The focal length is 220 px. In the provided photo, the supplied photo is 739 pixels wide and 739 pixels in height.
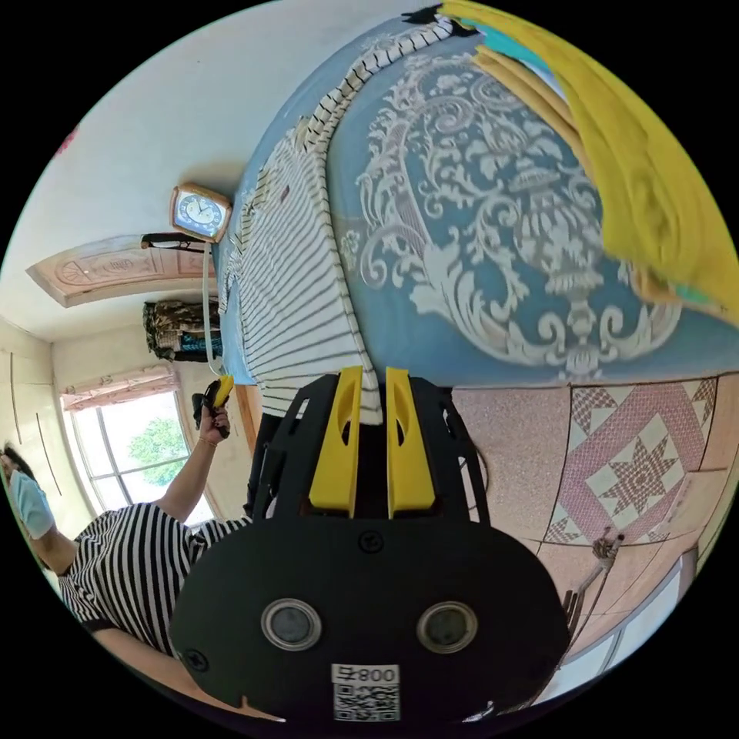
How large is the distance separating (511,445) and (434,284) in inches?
29.55

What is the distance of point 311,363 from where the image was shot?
379 millimetres

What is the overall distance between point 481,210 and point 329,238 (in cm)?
23.5

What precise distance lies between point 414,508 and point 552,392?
0.756m

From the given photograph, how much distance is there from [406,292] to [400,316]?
28 mm

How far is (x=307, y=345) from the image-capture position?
38.0cm

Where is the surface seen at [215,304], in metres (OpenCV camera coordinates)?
(-1.976, -0.900, 2.185)

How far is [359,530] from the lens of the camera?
47mm

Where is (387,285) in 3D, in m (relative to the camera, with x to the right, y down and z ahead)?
(0.018, -0.107, 0.240)

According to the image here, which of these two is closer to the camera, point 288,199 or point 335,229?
point 335,229

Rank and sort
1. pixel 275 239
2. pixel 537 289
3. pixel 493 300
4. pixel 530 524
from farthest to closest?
pixel 530 524 > pixel 275 239 > pixel 493 300 > pixel 537 289

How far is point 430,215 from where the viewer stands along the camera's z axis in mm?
184

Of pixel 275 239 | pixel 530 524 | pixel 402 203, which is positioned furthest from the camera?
pixel 530 524

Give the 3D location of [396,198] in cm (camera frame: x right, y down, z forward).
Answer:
(2.9, -21.6, 20.9)

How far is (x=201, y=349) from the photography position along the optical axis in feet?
8.037

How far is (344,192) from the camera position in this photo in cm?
27.0

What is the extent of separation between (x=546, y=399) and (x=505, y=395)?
0.150 m

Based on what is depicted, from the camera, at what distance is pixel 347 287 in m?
0.290

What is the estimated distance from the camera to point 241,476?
3278 millimetres

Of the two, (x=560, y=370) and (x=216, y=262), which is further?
(x=216, y=262)

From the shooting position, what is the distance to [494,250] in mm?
150

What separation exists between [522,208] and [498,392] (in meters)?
0.679

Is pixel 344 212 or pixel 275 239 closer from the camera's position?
pixel 344 212
